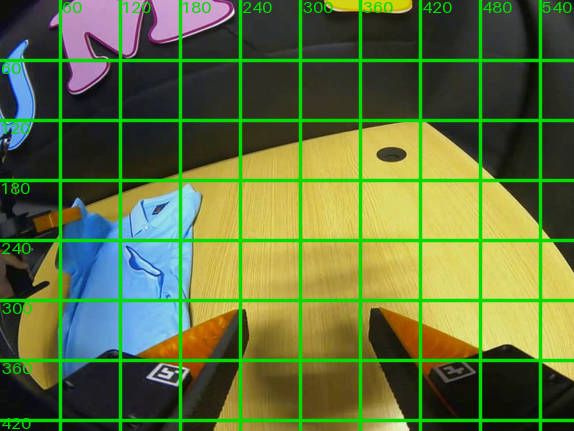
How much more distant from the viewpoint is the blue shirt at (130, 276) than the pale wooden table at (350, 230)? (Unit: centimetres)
Seen from the camera, the blue shirt at (130, 276) lies further off than the pale wooden table at (350, 230) by about 5 cm.
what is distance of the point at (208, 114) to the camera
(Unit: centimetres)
Seen from the camera, the point at (208, 114) lies at a depth of 43 cm.
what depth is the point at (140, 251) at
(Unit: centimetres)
Relative to the camera, the point at (140, 251) sits at a depth of 38 cm.
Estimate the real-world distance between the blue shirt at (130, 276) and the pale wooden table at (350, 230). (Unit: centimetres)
The blue shirt at (130, 276) and the pale wooden table at (350, 230) are 35 cm apart.
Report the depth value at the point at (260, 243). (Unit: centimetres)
The point at (260, 243) appears at a camera distance of 31 cm.
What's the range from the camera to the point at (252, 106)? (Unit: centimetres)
Measured from the camera, the point at (252, 106) is 43 cm away.
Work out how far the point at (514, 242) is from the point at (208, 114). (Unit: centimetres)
The distance from the point at (514, 242) to the point at (208, 114) is 54 cm.
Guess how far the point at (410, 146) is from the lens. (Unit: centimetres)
The camera is separated from the point at (410, 146) by 39 cm.
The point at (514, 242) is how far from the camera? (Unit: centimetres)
Relative to the camera, the point at (514, 242) sits at a depth of 19 cm.
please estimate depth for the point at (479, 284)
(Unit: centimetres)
Looking through the camera, the point at (479, 284) is about 18 cm away.
